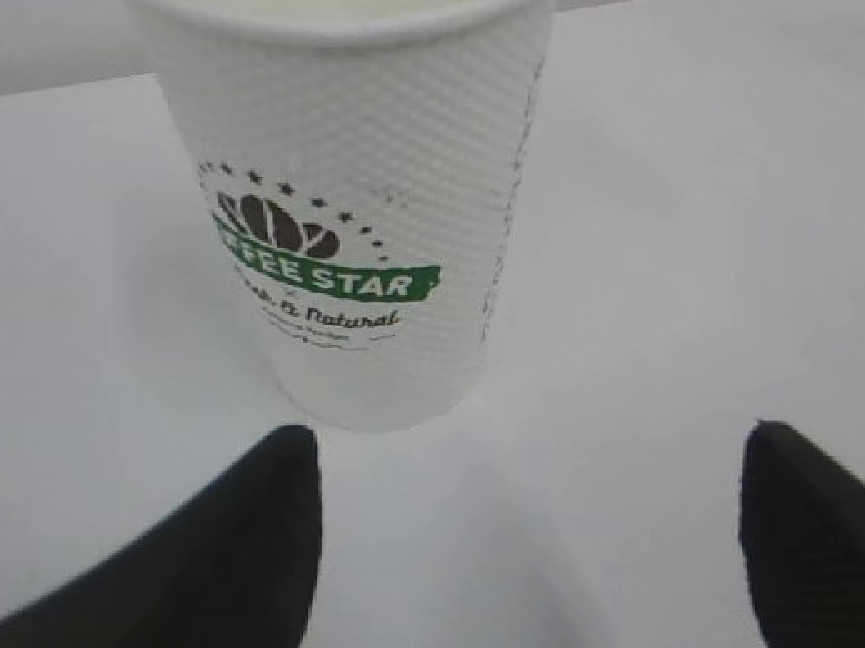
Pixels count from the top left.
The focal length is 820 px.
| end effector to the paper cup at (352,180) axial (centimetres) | 3.5 |
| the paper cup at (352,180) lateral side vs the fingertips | left |
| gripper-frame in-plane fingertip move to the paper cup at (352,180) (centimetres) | 3.1 left and 3.7 up |
